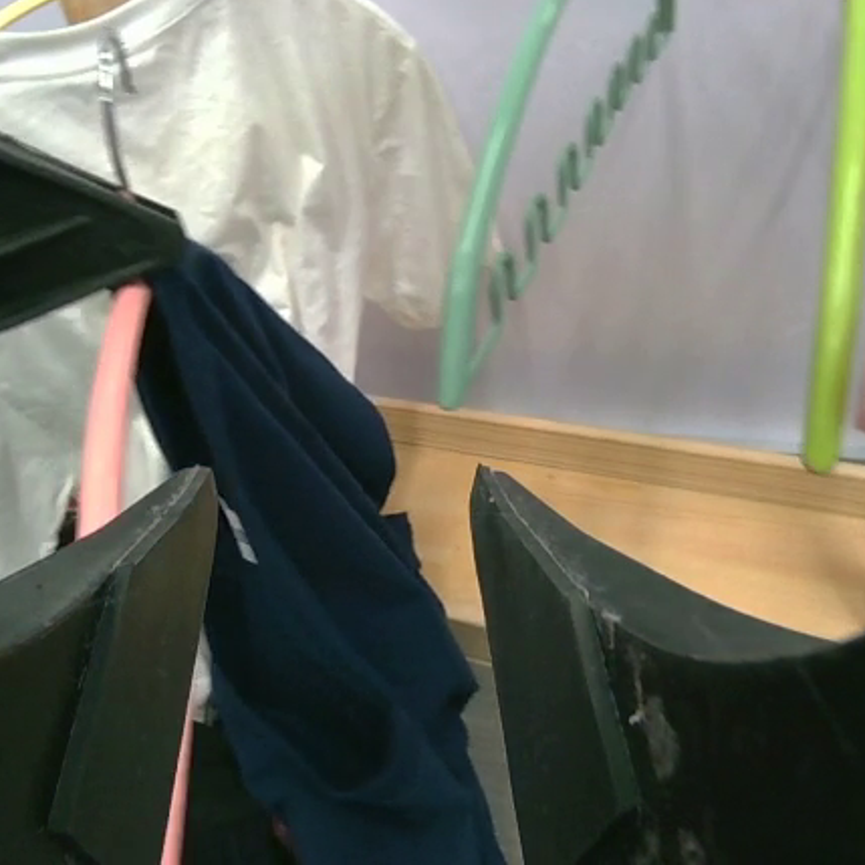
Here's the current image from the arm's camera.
Could you work out how far sideways the hand needs to shift to line up with the metal hook at x=113, y=79?

left 137 millimetres

Tell me the along-axis distance from the gripper's tips to the metal hook at x=113, y=79.

350 millimetres

How deep is the navy garment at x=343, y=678 relative to the fingertips, in the gripper's pointing direction?

37 millimetres

